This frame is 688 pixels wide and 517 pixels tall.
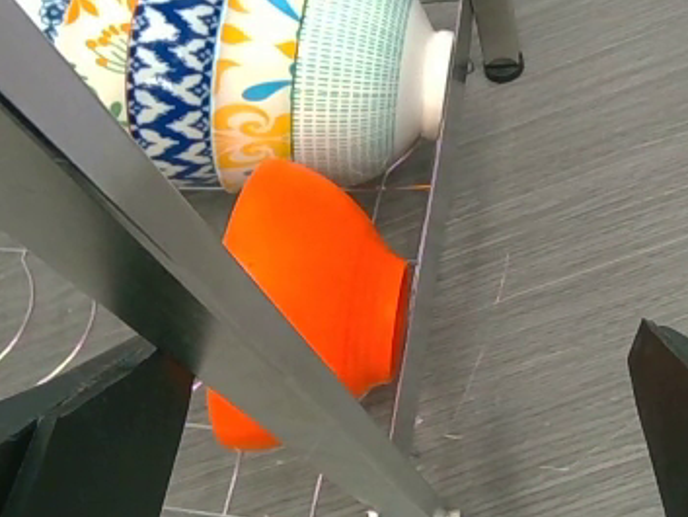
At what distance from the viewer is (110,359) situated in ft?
0.42

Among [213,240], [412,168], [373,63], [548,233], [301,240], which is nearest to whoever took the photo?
[213,240]

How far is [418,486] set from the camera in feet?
0.76

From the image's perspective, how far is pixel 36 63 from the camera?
8.0 cm

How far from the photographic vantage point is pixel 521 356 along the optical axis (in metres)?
0.35

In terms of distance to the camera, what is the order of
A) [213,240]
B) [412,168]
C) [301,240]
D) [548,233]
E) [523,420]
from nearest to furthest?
[213,240] → [301,240] → [523,420] → [548,233] → [412,168]

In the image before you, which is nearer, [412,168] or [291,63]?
[291,63]

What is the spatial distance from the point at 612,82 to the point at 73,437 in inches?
14.50

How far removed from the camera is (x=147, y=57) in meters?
0.33

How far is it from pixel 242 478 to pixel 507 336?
0.14 meters

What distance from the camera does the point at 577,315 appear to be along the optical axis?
1.147 feet

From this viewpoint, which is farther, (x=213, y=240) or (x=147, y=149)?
(x=147, y=149)

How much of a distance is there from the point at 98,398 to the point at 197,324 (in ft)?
0.06

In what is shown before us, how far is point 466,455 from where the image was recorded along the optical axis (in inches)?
13.24

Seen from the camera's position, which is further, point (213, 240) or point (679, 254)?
point (679, 254)

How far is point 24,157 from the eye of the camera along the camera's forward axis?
8.3 cm

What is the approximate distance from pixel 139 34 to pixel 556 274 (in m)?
0.21

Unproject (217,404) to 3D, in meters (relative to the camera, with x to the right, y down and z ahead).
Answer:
(-0.043, 0.051, 0.272)

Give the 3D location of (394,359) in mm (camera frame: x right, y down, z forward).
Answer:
(19, 38, 288)

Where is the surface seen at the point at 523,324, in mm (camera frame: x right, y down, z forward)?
(85, 31, 356)

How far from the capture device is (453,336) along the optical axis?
14.35 inches

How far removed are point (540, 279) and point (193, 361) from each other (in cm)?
25.8

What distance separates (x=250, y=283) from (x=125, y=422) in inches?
1.12
